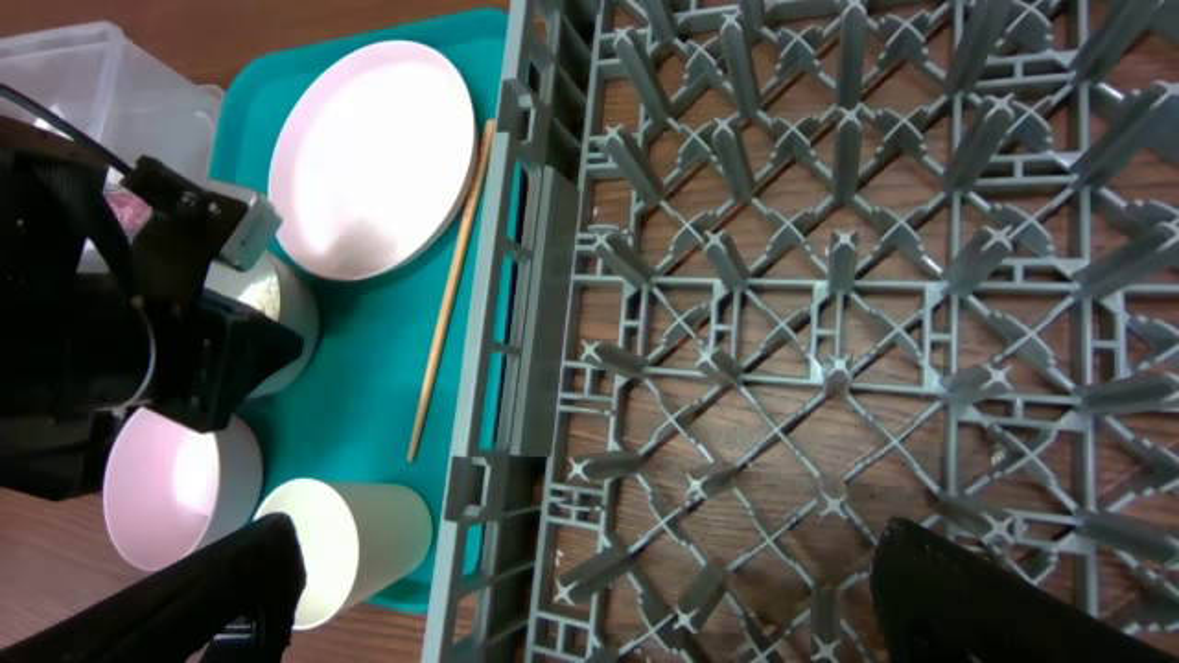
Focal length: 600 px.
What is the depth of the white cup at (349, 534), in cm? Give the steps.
True size ≈ 6.4 cm
Edges: (332, 483), (370, 595)
Apparent size = √((370 - 332)² + (595 - 483)²) = 118 px
Depth = focal length · true size / apparent size = 600 · 6.4 / 118 = 32.5 cm
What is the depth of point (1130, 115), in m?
0.227
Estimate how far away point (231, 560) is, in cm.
7.7
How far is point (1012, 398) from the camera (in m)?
0.273
